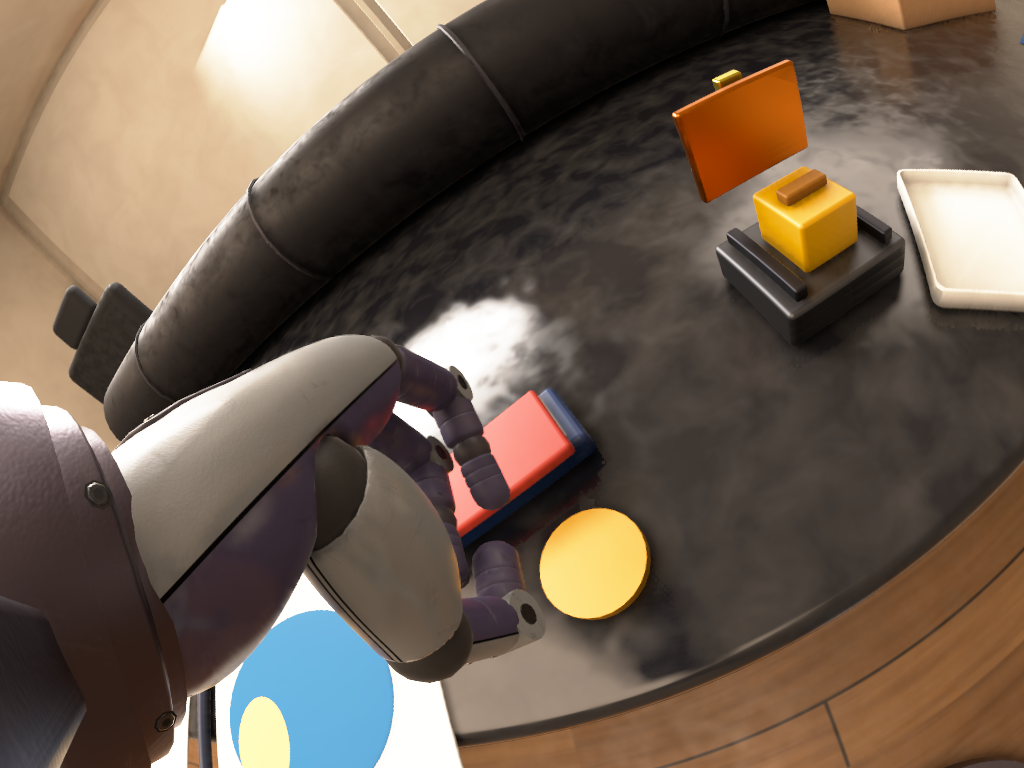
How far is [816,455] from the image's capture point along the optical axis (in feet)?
0.630

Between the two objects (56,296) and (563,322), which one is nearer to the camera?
(563,322)

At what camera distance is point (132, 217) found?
209.3cm

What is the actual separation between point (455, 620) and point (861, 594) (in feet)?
0.627

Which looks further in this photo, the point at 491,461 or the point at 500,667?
the point at 500,667

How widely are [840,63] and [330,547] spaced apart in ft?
2.408

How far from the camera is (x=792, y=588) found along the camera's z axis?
0.164 metres

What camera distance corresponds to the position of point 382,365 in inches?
4.48

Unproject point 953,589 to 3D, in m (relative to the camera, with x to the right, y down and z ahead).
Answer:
(0.855, 0.398, 0.467)

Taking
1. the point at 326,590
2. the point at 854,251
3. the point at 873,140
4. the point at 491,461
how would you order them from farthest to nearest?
the point at 873,140
the point at 854,251
the point at 491,461
the point at 326,590

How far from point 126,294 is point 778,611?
2298mm

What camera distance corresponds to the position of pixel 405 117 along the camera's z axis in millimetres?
575

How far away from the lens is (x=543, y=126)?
2.322ft

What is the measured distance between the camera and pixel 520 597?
130 mm

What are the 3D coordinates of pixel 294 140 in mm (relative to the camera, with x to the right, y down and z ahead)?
(-1320, -1478, 2150)

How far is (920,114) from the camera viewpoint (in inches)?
9.81

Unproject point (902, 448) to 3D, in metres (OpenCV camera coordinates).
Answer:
(0.203, 0.034, 0.162)

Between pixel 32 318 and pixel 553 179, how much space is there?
12.409 ft

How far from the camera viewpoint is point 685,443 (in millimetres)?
243

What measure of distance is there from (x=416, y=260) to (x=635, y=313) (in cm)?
40.4

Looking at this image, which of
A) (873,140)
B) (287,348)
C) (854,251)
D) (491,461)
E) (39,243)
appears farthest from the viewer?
(39,243)

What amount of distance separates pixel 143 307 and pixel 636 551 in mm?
2202

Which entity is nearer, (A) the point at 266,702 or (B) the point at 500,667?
(B) the point at 500,667
